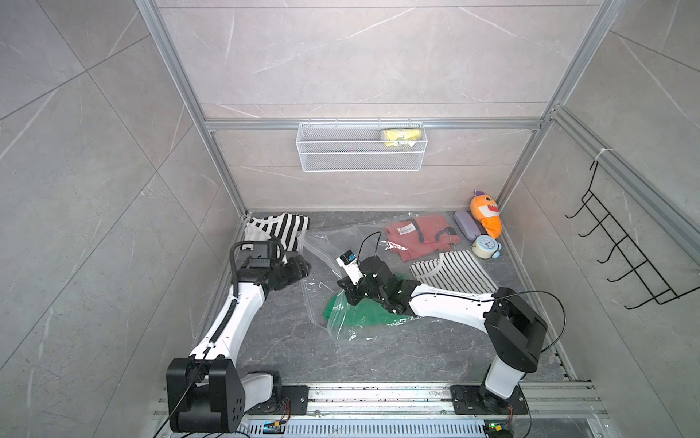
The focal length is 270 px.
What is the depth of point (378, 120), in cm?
92.1
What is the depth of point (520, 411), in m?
0.73
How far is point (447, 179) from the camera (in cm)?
114.2
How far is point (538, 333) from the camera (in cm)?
48.4
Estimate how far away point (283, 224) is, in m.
1.17
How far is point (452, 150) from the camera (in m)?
1.04
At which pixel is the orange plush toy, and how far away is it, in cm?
(484, 209), 112.9 cm
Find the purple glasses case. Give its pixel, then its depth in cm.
(465, 221), 115.7 cm
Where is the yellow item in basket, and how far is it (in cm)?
(393, 136), 85.6 cm
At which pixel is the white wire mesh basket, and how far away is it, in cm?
(382, 145), 90.8 cm
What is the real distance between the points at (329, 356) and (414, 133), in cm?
75.7
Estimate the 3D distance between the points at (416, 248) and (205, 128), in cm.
89.4
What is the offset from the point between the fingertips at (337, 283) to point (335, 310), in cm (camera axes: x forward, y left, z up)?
-0.3, 0.4, -8.4
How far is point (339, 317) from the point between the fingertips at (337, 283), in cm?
10.3
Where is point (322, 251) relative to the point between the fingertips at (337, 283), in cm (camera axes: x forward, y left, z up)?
5.5, 5.3, 9.6
